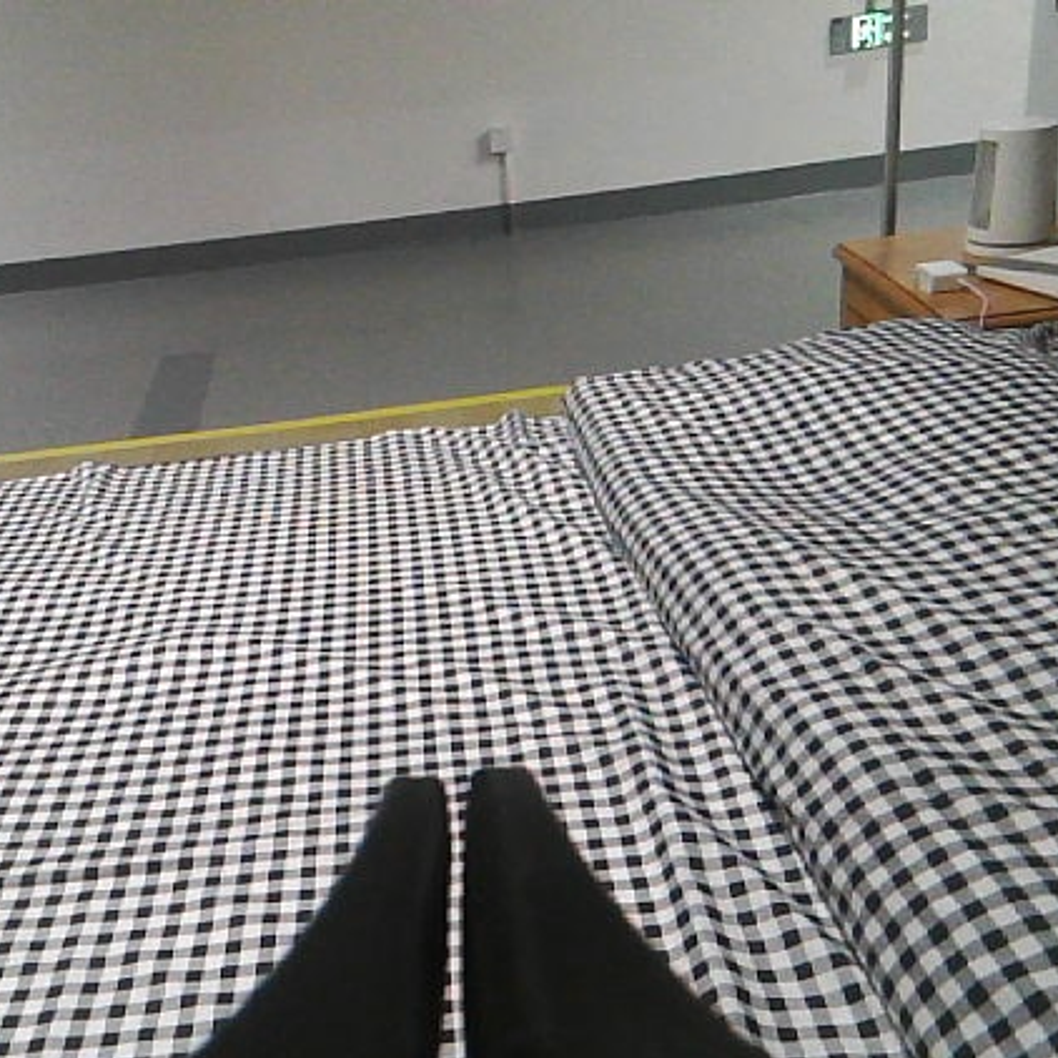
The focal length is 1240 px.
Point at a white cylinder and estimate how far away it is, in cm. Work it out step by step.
Location: (1019, 151)
Opposite edges: (1011, 247), (1017, 122)
Span in the image = √((1017 - 1011)² + (247 - 122)²) = 125 px
Actual span ≈ 17.6 cm
Distance = focal length × actual span / span in the image = 1240 × 17.6 / 125 = 174.6 cm
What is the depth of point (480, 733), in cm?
91.0
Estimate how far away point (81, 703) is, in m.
1.010
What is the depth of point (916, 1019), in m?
0.600
